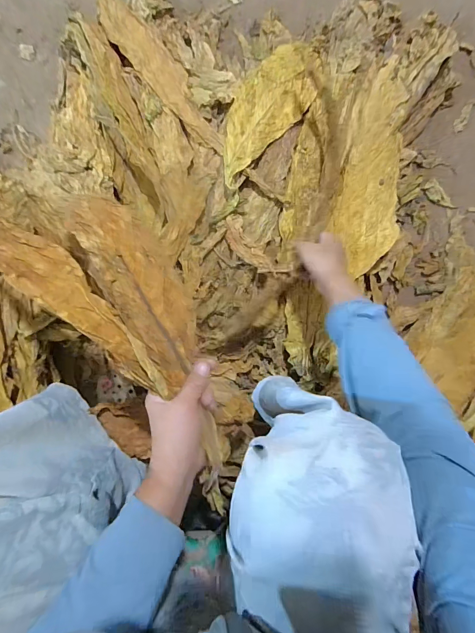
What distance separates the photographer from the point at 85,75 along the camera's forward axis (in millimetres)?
543

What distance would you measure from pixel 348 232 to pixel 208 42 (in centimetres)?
44.7

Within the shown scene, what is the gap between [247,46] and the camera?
609 mm

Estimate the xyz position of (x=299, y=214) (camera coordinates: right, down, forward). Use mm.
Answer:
(110, -180, 571)

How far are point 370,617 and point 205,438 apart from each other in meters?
0.203

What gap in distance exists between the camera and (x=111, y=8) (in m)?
0.548

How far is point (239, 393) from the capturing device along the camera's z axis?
1.864 feet

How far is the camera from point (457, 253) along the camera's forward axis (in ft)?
2.070

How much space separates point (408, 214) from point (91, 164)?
593 millimetres

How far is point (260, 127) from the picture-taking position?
55.0cm

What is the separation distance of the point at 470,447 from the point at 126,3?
80.6 centimetres

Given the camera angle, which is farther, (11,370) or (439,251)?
(439,251)

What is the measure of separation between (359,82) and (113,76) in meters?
0.434

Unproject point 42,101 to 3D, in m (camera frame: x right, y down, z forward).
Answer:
(-0.371, -0.410, 0.611)

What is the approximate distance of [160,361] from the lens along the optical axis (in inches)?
13.67

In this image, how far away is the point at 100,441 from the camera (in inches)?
19.36

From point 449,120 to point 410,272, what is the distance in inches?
12.35

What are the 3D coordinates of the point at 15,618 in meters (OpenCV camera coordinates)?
(-0.160, 0.217, 0.244)

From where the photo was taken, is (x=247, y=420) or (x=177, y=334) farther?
(x=247, y=420)

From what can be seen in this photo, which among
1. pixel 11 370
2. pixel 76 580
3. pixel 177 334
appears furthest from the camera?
pixel 11 370

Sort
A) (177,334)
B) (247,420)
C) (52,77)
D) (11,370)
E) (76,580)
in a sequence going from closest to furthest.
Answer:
(76,580), (177,334), (247,420), (11,370), (52,77)

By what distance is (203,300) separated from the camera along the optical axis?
1.859 ft

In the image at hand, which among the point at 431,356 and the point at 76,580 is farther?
the point at 431,356
